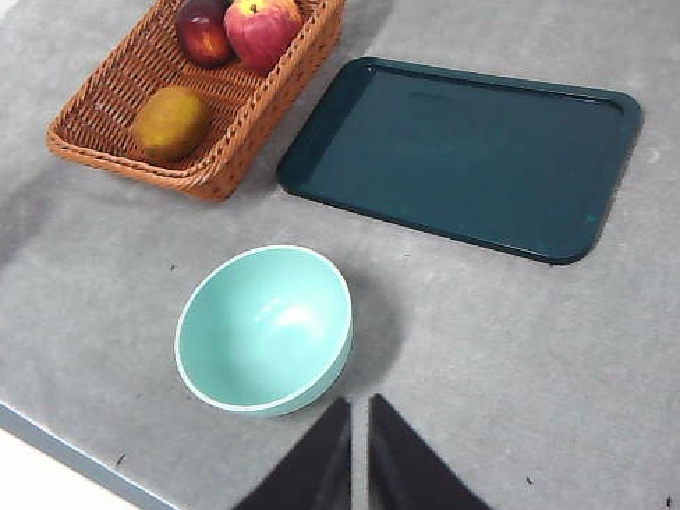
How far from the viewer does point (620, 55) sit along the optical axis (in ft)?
1.727

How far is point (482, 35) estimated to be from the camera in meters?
0.585

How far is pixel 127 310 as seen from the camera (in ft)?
1.686

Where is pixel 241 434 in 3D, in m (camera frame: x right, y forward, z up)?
(-0.067, 0.429, -0.122)

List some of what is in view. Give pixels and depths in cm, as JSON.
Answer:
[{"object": "bowl", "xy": [265, 329], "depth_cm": 46.5}, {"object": "flat teal tray", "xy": [466, 155], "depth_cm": 50.6}]

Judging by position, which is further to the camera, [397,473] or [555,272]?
[555,272]

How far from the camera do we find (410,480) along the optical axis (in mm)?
87

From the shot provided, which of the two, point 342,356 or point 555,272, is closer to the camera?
point 342,356

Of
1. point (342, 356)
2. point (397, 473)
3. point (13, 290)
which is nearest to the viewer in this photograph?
point (397, 473)

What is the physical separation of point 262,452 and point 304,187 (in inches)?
8.76

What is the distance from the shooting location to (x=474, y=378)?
40.6cm

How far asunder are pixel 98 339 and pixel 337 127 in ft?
0.881

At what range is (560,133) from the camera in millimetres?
493

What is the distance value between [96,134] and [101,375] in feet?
0.780

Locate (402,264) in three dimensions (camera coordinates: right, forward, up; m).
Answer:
(0.047, 0.470, -0.007)

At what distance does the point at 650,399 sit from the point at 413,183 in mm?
234

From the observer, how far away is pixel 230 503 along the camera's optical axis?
403mm

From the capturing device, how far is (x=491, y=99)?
0.533 m
